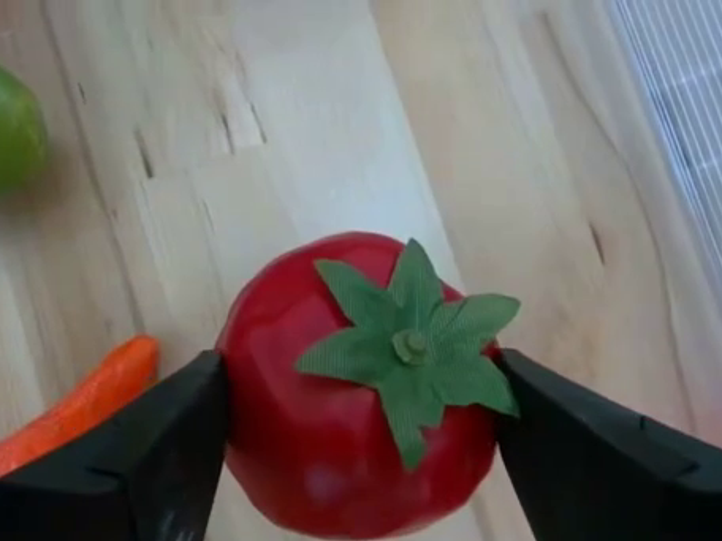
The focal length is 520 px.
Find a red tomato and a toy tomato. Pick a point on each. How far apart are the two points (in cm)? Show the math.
Red tomato: pixel (330, 484), depth: about 8.8 cm
Toy tomato: pixel (369, 388), depth: about 8.8 cm
Difference across the image: about 1.8 cm
Depth difference = 8.8 - 8.8 = 0.0 cm
Total distance = sqrt(difference across the image^2 + depth difference^2) = sqrt(1.8^2 + 0.0^2) = 1.8 cm
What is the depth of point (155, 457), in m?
0.07
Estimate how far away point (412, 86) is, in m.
0.15
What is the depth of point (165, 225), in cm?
14.8
